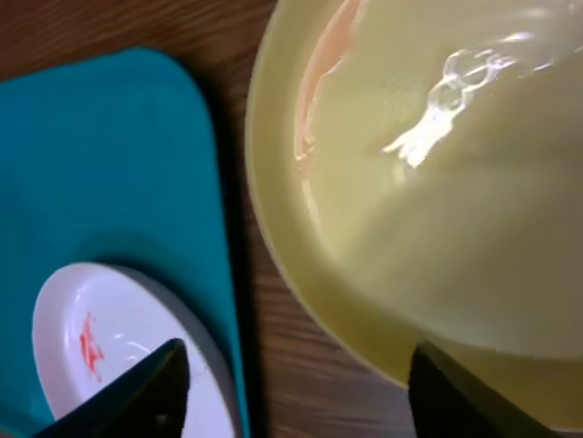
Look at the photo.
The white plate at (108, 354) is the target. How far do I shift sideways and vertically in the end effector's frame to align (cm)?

Left by 13.7 cm / down by 13.5 cm

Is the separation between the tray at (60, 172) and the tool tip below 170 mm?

No

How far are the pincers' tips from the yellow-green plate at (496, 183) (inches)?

4.0 in

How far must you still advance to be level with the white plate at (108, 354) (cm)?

14.2 cm

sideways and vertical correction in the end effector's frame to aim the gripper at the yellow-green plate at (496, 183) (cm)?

Right by 7.3 cm / up by 2.2 cm

